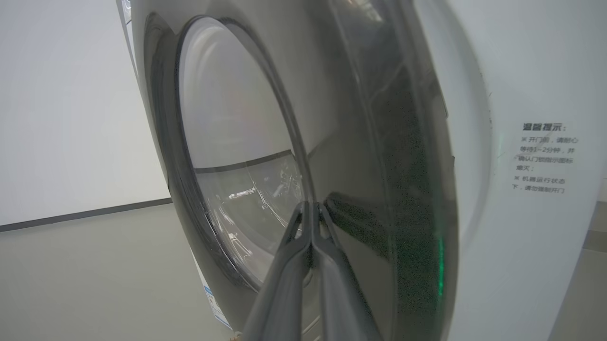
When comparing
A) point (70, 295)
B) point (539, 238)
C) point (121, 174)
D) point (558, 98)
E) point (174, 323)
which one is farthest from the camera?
point (121, 174)

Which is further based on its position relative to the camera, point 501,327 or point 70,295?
point 70,295

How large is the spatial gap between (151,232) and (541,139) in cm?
135.5

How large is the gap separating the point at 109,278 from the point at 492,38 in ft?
3.718

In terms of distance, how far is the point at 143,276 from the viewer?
797 mm

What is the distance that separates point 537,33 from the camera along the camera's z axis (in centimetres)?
10.7

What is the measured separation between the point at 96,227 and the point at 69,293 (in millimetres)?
599

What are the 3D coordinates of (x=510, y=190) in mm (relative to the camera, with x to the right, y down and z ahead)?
(125, 12, 136)

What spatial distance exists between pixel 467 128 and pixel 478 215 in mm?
61

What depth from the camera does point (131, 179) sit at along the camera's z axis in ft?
4.573

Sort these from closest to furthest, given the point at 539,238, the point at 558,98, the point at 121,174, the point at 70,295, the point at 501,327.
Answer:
the point at 558,98
the point at 539,238
the point at 501,327
the point at 70,295
the point at 121,174

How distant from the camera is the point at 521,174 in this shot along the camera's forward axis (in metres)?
0.129

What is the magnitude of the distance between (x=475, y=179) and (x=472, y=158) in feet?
0.049

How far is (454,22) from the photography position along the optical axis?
13.4 centimetres

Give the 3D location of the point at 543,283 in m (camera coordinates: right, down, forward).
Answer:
(0.148, 0.070, 0.135)

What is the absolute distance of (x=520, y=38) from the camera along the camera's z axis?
0.112m

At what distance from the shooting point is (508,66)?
0.388ft

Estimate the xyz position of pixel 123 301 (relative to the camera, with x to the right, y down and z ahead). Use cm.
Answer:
(-54.6, 40.1, 68.9)

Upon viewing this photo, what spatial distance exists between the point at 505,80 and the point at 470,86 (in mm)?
19

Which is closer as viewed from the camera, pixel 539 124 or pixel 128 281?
pixel 539 124

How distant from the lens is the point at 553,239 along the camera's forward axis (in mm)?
126

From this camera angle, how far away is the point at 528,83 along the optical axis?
115 mm

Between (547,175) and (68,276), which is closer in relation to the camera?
(547,175)
